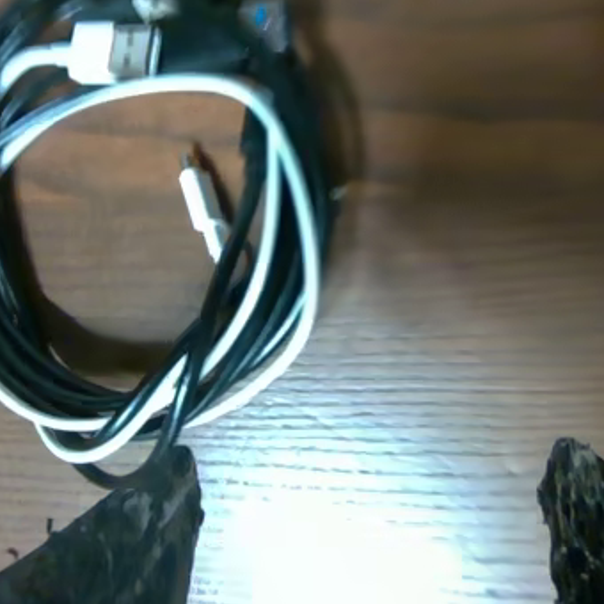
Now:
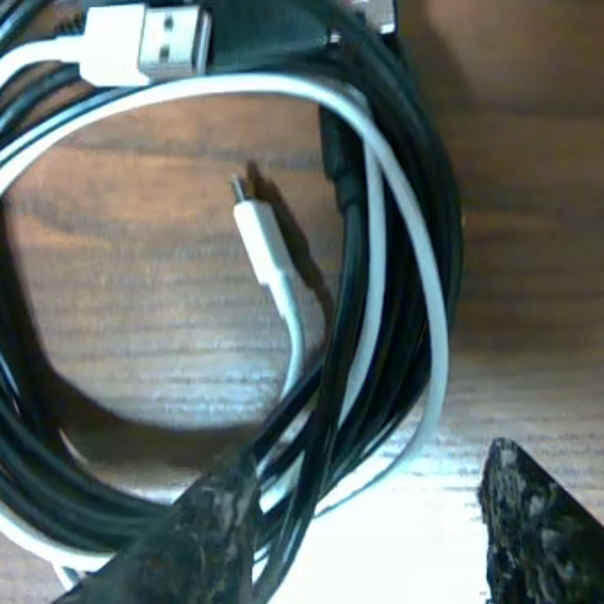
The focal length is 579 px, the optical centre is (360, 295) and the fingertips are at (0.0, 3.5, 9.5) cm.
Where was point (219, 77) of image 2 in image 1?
[166, 79]
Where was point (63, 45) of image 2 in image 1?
[56, 53]
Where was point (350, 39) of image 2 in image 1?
[253, 54]
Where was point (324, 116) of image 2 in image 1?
[242, 108]
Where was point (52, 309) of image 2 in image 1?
[46, 251]
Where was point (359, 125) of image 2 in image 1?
[265, 118]
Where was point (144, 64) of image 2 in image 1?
[113, 69]
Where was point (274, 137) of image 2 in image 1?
[212, 123]
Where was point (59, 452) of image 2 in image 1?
[48, 356]
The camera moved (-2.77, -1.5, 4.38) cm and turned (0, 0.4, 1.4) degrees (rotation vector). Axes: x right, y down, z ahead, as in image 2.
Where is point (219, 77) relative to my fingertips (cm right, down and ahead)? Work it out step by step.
In image 1: (166, 79)
Lens distortion: small
Without the rotation = (166, 79) rotated by (0, -0.4, -1.4) degrees = (156, 83)
Parallax in x = 156 - 219 = -63 px
Pixels from centre = 156 - 360 = -204 px
Depth = (focal length × move right - pixels from centre × move ahead) / parallax = (579 × (-2.77) - (-204) × 4.38) / (-63) = (-1603.83 - (-893.52)) / (-63) = -710.31 / (-63) = 11.3 cm
Right of the camera = (x - centre x) × depth / focal length = (219 - 360) × 11.3 / 579 = -2.8 cm
Down from the camera = (y - centre y) × depth / focal length = (77 - 295) × 11.3 / 579 = -4.3 cm
Offset = (right, down, depth) - fingertips = (-2.8, -4.3, 11.3) - (0.0, 3.5, 9.5) = (-2.8, -7.8, 1.8) cm
Between the fingers? no
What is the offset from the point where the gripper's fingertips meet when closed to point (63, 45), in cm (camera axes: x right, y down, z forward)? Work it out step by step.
In image 1: (56, 53)
Lens distortion: small
Without the rotation = (56, 53) rotated by (0, -0.4, -1.4) degrees = (45, 60)
Parallax in x = 45 - 63 = -18 px
Pixels from centre = 45 - 360 = -315 px
Depth = (focal length × move right - pixels from centre × move ahead) / parallax = (579 × (-2.77) - (-315) × 4.38) / (-18) = (-1603.83 - (-1379.7)) / (-18) = -224.13 / (-18) = 12.5 cm
Right of the camera = (x - centre x) × depth / focal length = (63 - 360) × 12.5 / 579 = -6.4 cm
Down from the camera = (y - centre y) × depth / focal length = (45 - 295) × 12.5 / 579 = -5.4 cm
Offset = (right, down, depth) - fingertips = (-6.4, -5.4, 12.5) - (0.0, 3.5, 9.5) = (-6.4, -8.9, 3.0) cm
Between the fingers? no
